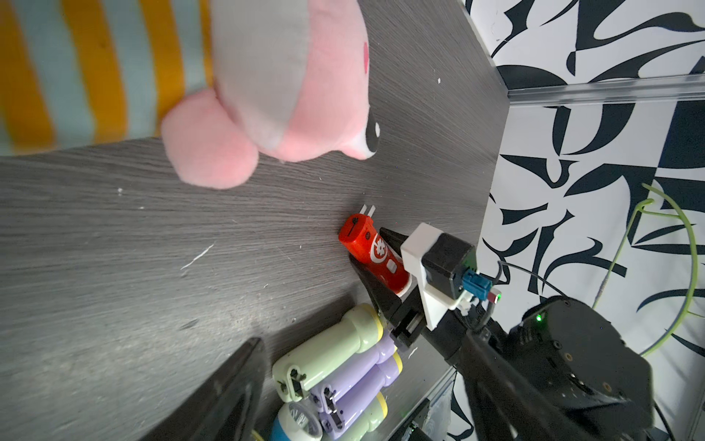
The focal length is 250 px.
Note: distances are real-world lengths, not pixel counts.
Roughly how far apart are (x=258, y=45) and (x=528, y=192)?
30.85 inches

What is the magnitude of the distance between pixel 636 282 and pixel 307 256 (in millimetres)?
741

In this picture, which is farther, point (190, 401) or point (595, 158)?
point (595, 158)

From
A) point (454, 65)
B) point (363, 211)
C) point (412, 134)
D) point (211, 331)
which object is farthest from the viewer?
point (454, 65)

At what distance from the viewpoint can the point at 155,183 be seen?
14.5 cm

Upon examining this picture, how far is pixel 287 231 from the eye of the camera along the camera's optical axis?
219 mm

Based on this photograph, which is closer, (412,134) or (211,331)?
(211,331)

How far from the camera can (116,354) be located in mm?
147

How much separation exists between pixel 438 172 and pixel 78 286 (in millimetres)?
414

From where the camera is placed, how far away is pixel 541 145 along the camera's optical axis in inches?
26.49

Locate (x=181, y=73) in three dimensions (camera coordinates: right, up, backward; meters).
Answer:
(-0.064, 0.046, -0.088)

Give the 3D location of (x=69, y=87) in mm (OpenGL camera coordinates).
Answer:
(-84, 34, -71)

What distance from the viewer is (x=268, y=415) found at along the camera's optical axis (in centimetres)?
24.3

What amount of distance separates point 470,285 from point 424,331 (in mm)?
96

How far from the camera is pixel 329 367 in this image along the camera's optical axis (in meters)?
0.234

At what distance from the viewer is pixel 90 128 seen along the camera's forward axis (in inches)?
3.12

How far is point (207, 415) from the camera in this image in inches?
2.49
